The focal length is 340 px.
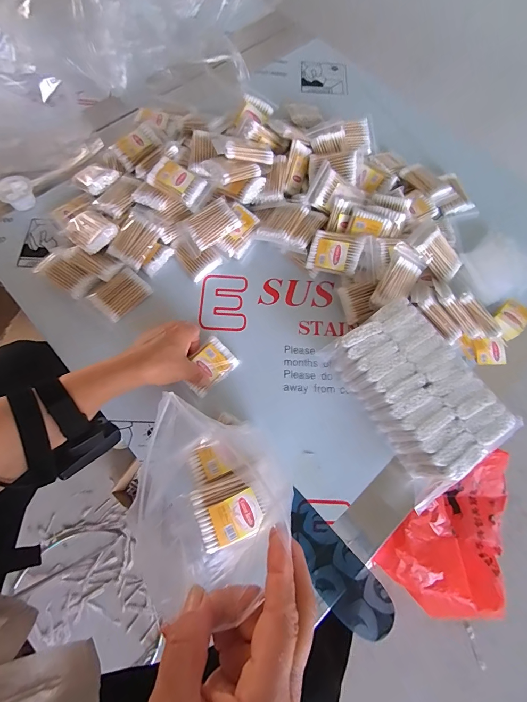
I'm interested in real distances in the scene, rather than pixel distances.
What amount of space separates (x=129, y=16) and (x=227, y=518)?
0.796 m

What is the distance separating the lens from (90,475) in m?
0.837

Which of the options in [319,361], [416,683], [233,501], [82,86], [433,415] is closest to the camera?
[233,501]

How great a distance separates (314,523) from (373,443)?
126mm

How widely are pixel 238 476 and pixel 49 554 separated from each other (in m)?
0.715

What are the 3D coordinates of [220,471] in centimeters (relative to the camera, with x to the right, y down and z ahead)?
(-4.3, 12.3, 34.1)

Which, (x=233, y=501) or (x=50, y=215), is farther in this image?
(x=50, y=215)

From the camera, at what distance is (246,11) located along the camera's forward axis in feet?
2.313

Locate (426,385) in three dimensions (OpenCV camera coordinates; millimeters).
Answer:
(195, 42, 403)

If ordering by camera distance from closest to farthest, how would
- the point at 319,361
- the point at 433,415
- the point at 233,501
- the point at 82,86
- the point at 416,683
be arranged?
1. the point at 233,501
2. the point at 433,415
3. the point at 319,361
4. the point at 82,86
5. the point at 416,683

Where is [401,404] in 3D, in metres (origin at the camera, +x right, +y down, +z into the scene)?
(0.162, 0.063, 0.394)

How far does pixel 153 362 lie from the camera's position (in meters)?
0.374

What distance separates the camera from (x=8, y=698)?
272 millimetres

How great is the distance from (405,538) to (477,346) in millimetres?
398

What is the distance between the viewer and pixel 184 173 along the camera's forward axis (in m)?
0.500

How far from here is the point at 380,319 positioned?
42.7 centimetres

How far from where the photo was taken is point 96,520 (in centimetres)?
79.7

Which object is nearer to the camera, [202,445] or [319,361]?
[202,445]

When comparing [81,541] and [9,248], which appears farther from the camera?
[81,541]

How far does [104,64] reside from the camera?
53.6 centimetres

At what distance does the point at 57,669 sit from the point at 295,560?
0.305 meters

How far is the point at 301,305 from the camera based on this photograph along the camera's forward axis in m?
0.513

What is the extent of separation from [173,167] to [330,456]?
469 millimetres
